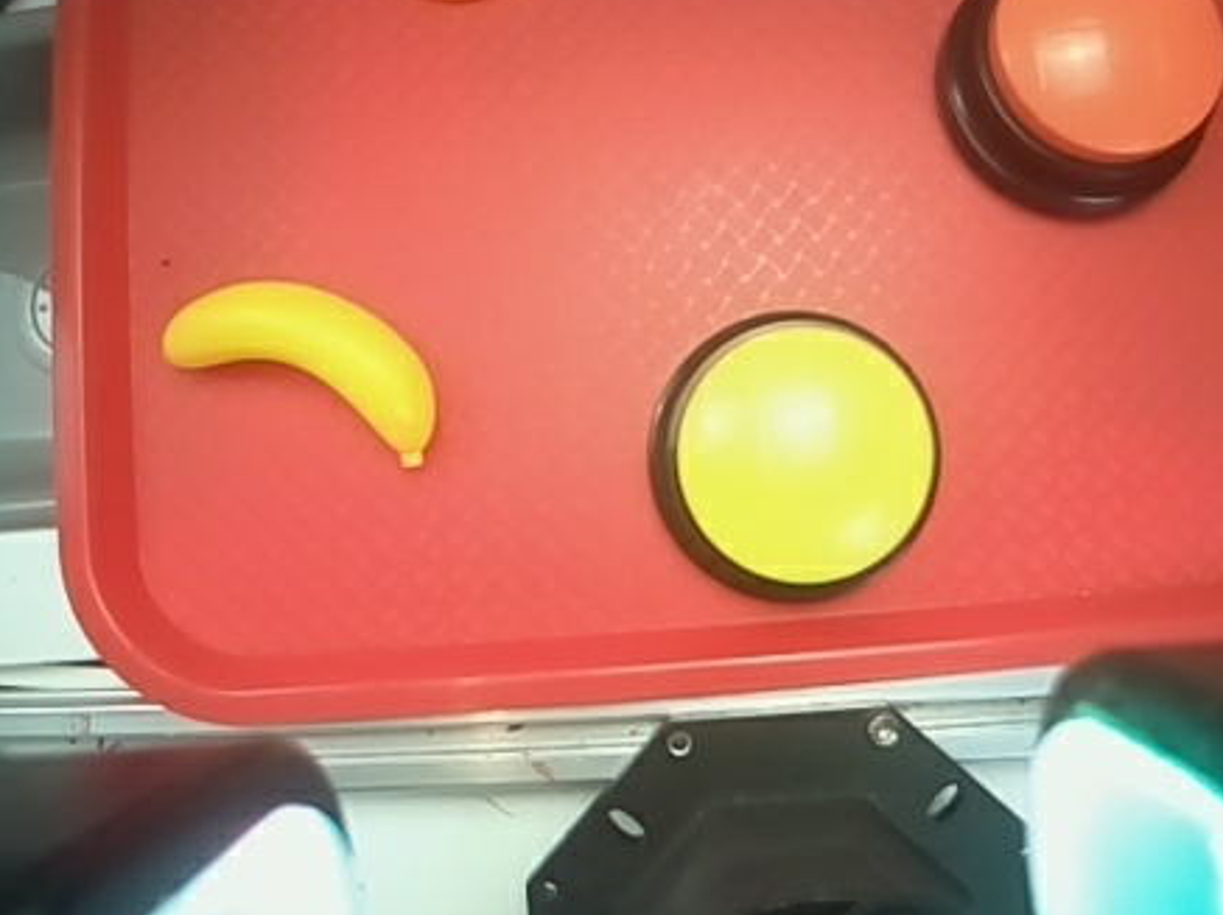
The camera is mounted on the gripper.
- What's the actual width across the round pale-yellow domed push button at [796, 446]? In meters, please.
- 0.083 meters
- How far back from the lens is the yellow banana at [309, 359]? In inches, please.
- 10.8 inches
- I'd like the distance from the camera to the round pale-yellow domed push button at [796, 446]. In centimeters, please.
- 26.1 centimeters
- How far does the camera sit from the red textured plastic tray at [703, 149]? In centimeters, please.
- 29.6 centimeters
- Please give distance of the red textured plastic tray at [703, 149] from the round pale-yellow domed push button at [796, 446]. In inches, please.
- 4.2 inches
